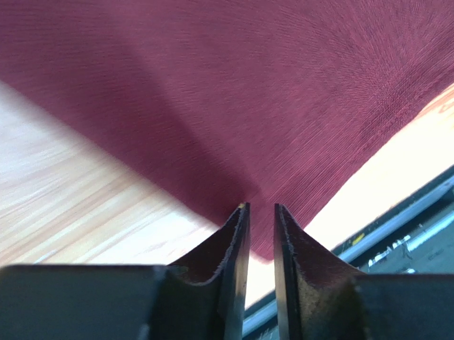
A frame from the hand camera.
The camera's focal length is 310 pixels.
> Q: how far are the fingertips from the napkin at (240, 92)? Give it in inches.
about 2.2 in
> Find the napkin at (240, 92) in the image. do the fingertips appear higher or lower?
lower
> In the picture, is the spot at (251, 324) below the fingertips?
yes
